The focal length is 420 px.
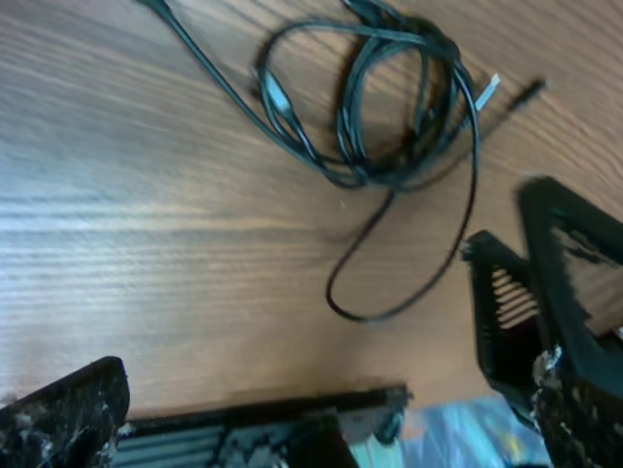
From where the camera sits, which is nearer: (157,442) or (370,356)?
(157,442)

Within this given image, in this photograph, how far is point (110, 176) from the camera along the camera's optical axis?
0.249 metres

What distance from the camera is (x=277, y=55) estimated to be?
0.817 ft

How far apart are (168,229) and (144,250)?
0.81 inches

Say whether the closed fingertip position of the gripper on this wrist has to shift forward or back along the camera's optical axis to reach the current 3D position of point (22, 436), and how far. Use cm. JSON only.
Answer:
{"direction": "back", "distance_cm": 2.8}

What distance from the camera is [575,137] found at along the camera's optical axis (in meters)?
0.410

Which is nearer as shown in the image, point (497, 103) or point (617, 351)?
point (617, 351)

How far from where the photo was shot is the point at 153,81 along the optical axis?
0.758 ft

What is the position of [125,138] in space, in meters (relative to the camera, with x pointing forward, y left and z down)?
(0.241, 0.103, -0.053)

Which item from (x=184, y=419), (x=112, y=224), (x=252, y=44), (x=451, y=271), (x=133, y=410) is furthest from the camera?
(x=451, y=271)

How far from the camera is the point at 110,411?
0.092 m

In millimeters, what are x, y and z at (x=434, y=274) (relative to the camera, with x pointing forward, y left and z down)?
(433, -128, 43)

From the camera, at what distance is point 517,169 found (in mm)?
398

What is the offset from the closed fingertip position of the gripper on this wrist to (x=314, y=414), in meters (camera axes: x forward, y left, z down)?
(0.334, 0.001, 0.149)

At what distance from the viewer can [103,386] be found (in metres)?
0.089

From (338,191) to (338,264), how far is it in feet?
0.238

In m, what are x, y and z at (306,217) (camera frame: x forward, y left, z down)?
(0.323, 0.003, -0.012)

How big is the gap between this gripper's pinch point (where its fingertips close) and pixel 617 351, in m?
0.098

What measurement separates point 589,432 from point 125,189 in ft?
0.824

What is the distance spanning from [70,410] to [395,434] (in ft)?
1.773

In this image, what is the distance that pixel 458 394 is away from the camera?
2.053ft

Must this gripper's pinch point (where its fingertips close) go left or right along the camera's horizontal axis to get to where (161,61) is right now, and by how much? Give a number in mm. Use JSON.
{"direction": "left", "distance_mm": 84}

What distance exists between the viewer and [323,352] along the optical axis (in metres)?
0.425

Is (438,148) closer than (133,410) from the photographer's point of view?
Yes

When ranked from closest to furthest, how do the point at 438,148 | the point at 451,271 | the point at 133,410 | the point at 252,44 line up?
the point at 252,44, the point at 438,148, the point at 133,410, the point at 451,271

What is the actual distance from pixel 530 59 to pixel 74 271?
1.209 ft

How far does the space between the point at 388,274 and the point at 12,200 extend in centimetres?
29.3
